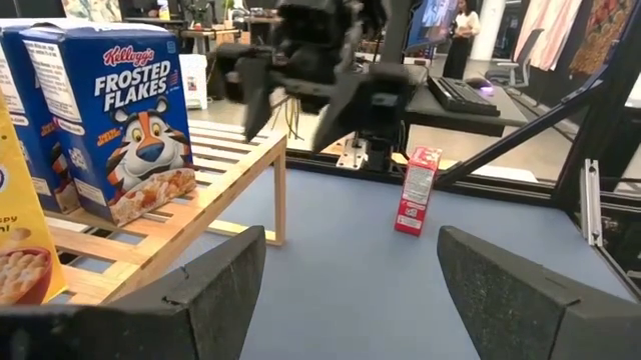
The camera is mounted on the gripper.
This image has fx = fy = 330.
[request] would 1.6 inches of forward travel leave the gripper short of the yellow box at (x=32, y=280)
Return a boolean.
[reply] false
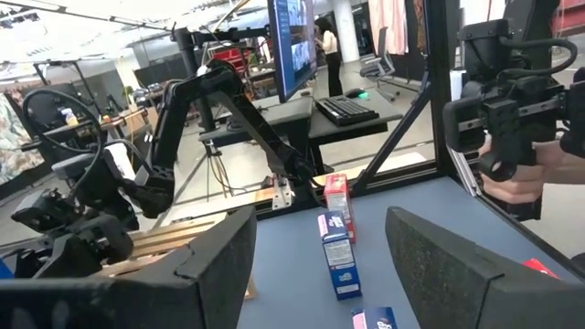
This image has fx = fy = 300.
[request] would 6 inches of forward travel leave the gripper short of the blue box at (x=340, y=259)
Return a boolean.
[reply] true
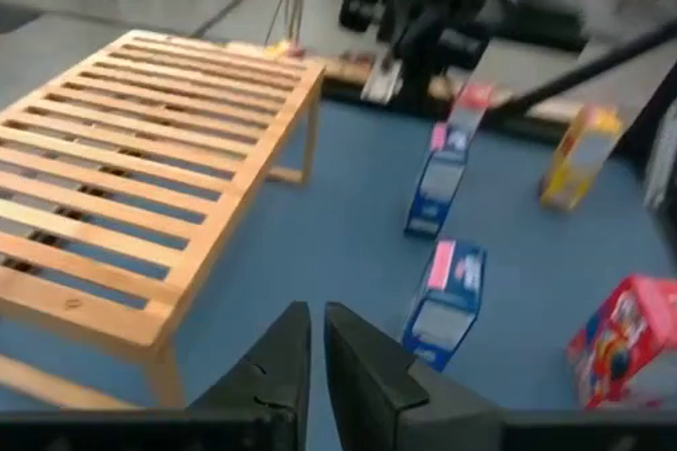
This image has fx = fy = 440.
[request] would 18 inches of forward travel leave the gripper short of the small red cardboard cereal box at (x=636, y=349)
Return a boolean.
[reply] false
